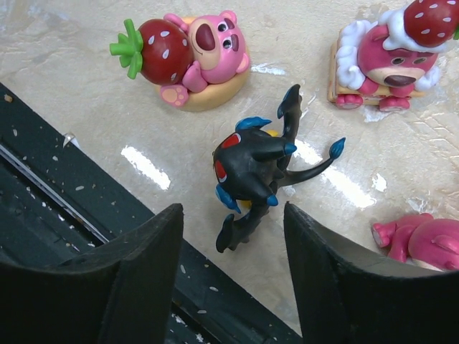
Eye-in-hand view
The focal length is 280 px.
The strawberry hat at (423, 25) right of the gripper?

Yes

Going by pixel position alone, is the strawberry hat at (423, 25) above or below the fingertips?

Above

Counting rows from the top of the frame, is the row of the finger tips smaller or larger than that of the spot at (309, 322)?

Smaller

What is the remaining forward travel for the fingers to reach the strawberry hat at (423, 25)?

36 millimetres

